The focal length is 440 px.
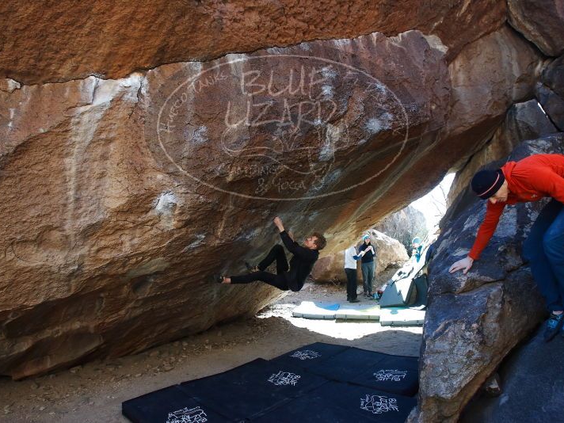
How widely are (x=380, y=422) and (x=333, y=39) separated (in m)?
3.02

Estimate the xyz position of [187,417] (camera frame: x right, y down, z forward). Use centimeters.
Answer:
(-72, 157, 338)

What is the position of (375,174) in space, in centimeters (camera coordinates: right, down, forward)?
(95, -37, 449)

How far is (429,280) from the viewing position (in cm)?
363

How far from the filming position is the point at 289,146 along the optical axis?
11.8ft

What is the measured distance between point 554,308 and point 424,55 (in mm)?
2480

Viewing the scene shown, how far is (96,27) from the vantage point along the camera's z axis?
2954 millimetres

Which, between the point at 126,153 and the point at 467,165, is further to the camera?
the point at 467,165

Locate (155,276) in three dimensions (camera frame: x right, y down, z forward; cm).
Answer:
(-112, 58, 394)

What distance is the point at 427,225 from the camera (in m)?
19.0

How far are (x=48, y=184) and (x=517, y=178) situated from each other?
3.12 m

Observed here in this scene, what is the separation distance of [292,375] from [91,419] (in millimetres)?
1774

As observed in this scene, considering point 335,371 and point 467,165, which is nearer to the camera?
point 335,371

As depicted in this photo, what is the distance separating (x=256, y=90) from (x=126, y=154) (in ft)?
3.57

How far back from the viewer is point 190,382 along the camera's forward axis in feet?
13.4

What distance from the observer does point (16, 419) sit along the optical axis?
3.49 meters

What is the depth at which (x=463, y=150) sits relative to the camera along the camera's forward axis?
5.27 metres

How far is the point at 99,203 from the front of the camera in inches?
127

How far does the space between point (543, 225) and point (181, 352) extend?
151 inches

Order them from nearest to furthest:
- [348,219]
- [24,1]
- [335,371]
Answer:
[24,1] < [335,371] < [348,219]

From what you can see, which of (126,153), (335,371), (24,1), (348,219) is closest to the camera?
(24,1)

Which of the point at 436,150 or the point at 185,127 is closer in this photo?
the point at 185,127

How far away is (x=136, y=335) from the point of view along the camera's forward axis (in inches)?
180
